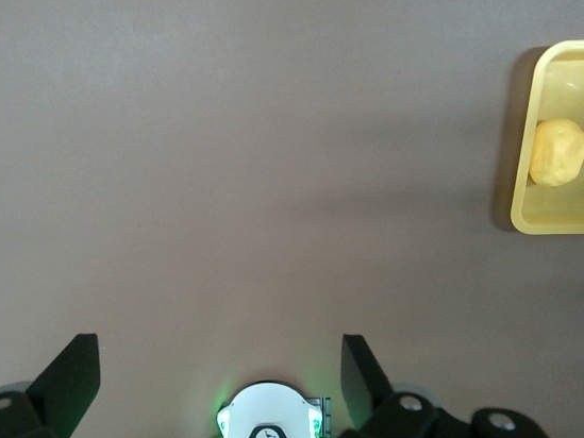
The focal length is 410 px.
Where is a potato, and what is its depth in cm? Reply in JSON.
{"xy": [556, 159], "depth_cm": 53.9}
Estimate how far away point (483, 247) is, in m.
0.621
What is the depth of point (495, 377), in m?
0.683
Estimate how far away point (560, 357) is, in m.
0.664
